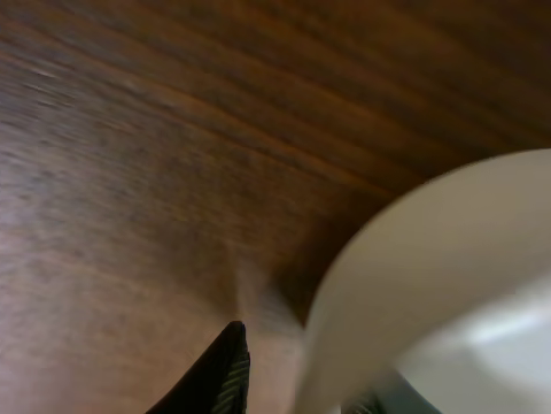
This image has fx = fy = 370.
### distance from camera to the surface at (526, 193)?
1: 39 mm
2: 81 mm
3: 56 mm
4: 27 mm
2

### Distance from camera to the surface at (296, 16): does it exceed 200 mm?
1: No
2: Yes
1

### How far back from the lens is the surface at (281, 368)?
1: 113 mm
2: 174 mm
1

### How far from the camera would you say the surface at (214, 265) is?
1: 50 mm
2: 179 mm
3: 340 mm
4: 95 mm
4

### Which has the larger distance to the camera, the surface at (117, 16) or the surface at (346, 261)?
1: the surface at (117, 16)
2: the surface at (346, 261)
2

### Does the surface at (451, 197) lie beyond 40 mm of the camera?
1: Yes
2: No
1

